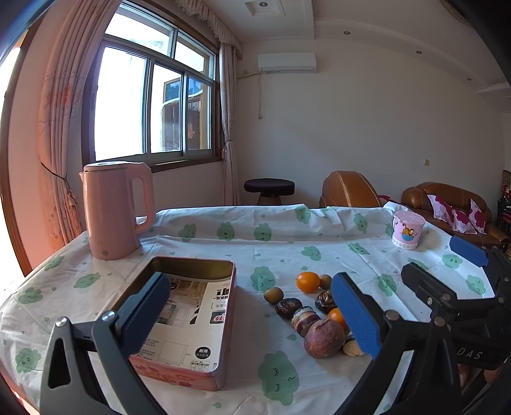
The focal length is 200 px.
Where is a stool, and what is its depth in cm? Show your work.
Position in the image: (269, 188)
Endpoints: (246, 191), (294, 191)
Apparent size = 294 - 246 = 48 px
Real size ≈ 54.7 cm
Distance from the camera = focal length · real size / apparent size = 200 · 54.7 / 48 = 227.9 cm
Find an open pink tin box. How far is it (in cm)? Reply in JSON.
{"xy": [188, 319], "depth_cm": 23.9}
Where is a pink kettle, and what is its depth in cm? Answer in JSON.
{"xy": [115, 207], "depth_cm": 35.7}
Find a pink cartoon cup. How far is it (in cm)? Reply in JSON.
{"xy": [407, 233], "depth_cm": 39.0}
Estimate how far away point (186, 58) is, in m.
1.555
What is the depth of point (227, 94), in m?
2.032
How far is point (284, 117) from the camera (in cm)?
231.9
